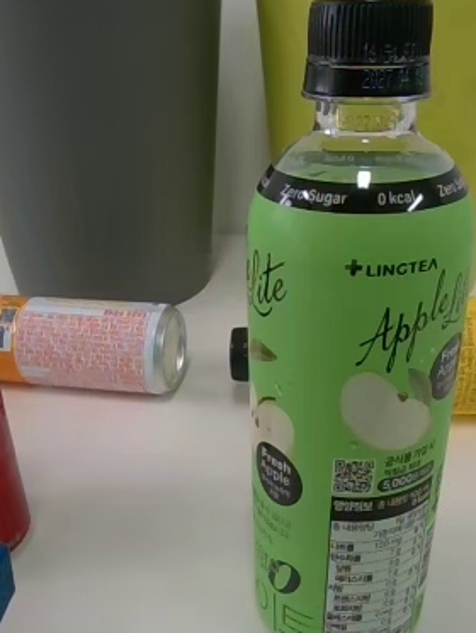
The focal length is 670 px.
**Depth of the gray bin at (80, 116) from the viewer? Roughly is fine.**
Roughly 42 centimetres.

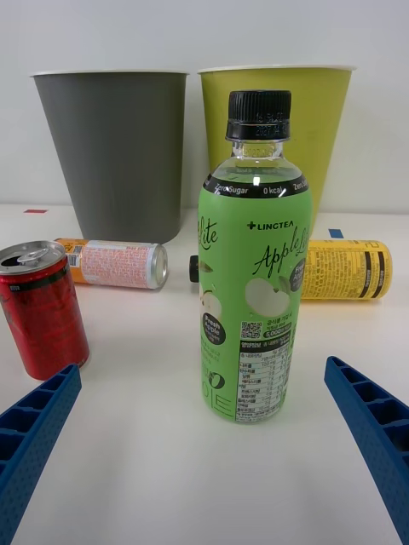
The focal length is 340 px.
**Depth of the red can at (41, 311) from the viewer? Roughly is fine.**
Roughly 24 centimetres.

